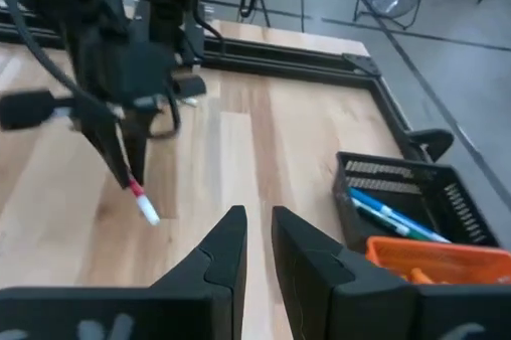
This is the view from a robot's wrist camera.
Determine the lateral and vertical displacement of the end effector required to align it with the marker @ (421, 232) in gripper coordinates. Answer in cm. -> 20.9 right; 15.0 down
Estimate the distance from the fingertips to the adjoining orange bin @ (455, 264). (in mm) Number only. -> 317
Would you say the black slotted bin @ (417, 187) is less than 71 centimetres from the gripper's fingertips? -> Yes
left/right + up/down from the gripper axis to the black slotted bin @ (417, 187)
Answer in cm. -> 23.1 right; 12.1 down
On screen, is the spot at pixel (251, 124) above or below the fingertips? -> Above
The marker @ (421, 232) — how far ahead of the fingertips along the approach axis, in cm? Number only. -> 21.9
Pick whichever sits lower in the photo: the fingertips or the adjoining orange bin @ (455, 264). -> The adjoining orange bin @ (455, 264)
